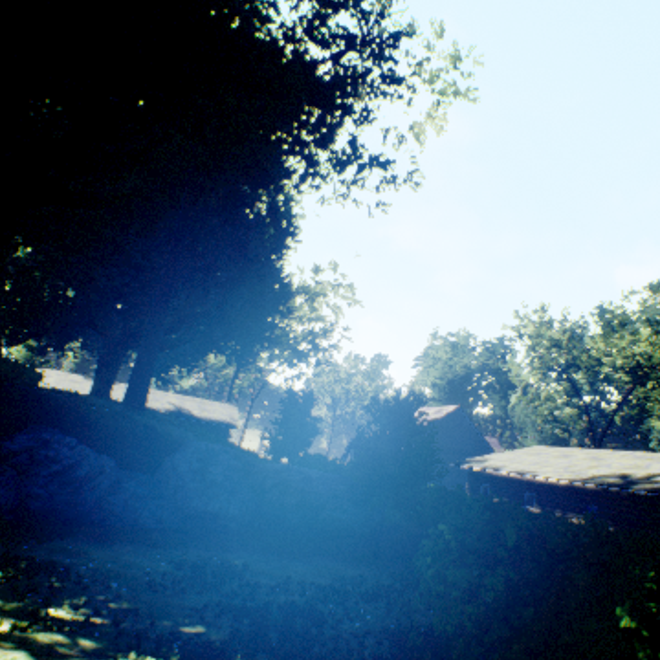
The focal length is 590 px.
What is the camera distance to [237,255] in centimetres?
4179

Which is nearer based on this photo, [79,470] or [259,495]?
[79,470]

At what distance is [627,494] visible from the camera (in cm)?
2366

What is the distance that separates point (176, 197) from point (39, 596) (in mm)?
34534

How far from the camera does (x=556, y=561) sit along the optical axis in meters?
7.73

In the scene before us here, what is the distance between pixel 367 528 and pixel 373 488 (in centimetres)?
219

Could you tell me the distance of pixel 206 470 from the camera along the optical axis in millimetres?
17920

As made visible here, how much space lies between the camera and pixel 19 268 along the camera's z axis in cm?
4175

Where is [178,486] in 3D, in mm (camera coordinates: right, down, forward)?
(-4423, 4744, 17645)

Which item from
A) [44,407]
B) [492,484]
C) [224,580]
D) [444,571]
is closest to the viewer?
[444,571]

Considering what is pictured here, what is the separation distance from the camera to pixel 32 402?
17.0m

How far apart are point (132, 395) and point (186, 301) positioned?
85.8 ft

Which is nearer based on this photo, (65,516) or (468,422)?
(65,516)

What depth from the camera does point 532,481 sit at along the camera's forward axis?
30.6 meters

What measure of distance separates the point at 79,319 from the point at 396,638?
3989 cm

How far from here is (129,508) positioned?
16336mm

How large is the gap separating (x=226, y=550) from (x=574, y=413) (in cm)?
4726

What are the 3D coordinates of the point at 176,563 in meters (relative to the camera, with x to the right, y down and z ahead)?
(-3.13, 4.91, 12.22)

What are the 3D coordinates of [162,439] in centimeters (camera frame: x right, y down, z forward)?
(-522, 354, 1891)

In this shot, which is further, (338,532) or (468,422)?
(468,422)

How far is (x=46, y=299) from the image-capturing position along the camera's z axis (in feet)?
145

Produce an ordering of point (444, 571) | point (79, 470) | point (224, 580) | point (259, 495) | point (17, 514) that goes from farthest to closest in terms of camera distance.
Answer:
point (259, 495) → point (79, 470) → point (17, 514) → point (224, 580) → point (444, 571)

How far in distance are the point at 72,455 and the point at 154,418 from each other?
541 centimetres
